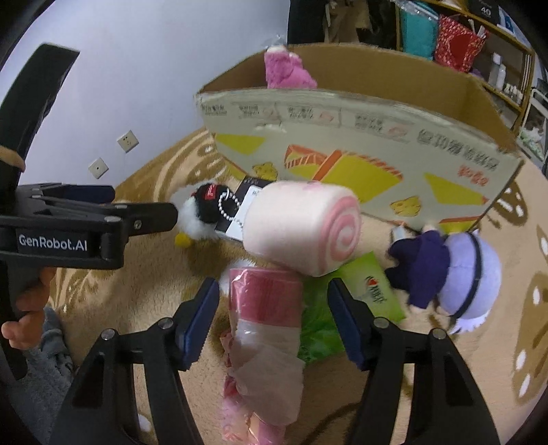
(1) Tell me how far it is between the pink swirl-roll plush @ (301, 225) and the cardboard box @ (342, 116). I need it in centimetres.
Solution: 7 cm.
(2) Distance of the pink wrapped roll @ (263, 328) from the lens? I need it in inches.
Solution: 4 in.
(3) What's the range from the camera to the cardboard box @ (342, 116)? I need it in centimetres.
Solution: 10 cm.
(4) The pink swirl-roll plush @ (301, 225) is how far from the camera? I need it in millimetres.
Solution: 108 mm.
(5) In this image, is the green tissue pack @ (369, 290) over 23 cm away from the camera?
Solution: No.
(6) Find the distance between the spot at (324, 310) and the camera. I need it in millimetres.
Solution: 118 mm.
